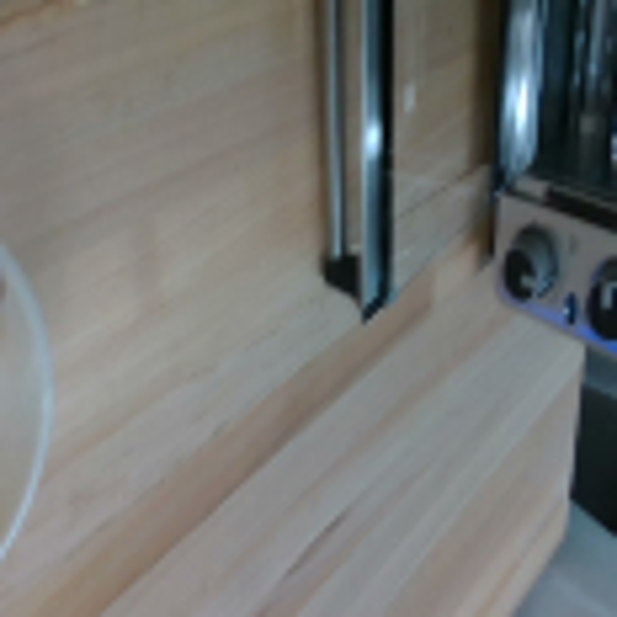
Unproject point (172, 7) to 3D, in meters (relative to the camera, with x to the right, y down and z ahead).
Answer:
(-0.064, -0.106, 0.315)

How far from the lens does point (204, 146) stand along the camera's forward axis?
341 mm

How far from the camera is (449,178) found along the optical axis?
1.618ft

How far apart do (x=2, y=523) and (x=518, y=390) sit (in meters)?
0.523

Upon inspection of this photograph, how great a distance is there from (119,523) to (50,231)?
0.410ft

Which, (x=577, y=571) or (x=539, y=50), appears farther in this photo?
(x=577, y=571)

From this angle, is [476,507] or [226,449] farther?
[476,507]

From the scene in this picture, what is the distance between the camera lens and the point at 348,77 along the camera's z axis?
0.379 metres

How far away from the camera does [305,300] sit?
0.415m

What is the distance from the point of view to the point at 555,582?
0.871 metres

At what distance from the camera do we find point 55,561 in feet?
1.077

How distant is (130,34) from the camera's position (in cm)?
30.3

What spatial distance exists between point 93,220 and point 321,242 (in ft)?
0.496

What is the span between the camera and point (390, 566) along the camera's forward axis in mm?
552

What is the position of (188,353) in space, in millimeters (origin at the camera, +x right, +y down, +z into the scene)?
(-65, 19, 360)

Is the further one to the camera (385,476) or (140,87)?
(385,476)

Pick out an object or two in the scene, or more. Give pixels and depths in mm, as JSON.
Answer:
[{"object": "oven knobs", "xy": [614, 300], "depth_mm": 445}, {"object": "handle", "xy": [374, 172], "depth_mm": 373}]

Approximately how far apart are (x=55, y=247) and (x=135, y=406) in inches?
3.05
